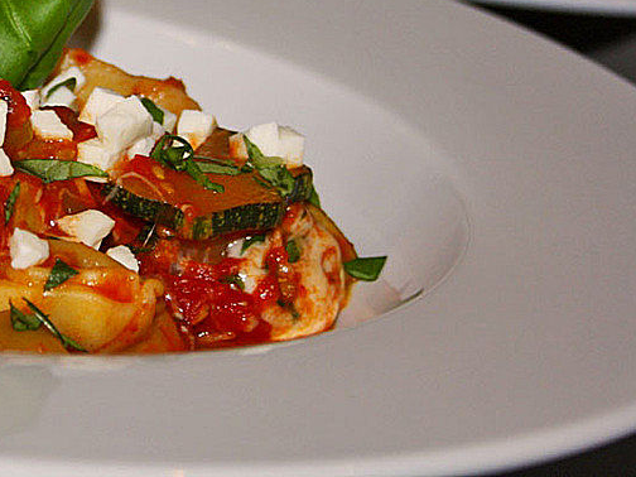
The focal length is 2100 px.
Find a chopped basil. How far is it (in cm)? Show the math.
Pixel: (58, 169)
Edges: (13, 164), (107, 172)
Span in pixels = sqrt((107 - 13)^2 + (172 - 164)^2) = 94 px
Actual span ≈ 1.8 cm
Depth = focal length * actual span / span in pixels = 2100 * 1.8 / 94 = 40.2 cm
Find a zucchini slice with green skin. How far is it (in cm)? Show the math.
Pixel: (198, 222)
Edges: (110, 203), (279, 221)
Span in pixels = sqrt((279 - 110)^2 + (221 - 203)^2) = 170 px
Actual span ≈ 3.3 cm
Depth = focal length * actual span / span in pixels = 2100 * 3.3 / 170 = 40.8 cm
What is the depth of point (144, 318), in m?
0.388
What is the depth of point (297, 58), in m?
0.481
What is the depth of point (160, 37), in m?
0.491
